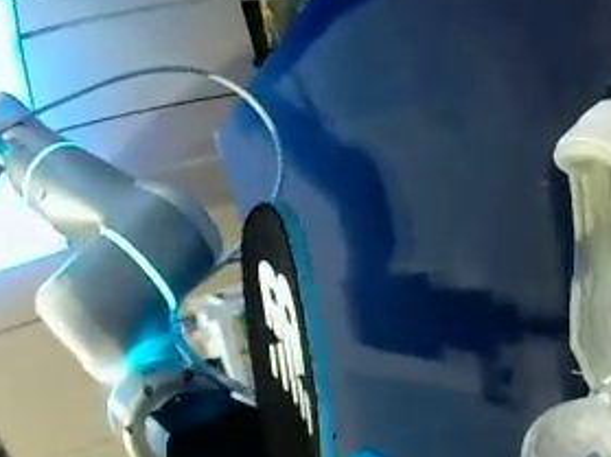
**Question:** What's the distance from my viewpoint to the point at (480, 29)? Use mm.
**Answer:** ~338 millimetres

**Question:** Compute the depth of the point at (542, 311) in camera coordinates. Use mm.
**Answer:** ~348 millimetres

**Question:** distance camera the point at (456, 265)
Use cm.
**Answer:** ~43.7 centimetres

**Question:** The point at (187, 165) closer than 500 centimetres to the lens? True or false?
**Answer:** true

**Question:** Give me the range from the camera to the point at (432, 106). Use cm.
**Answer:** ~41.5 centimetres

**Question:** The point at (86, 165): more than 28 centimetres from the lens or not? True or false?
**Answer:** true

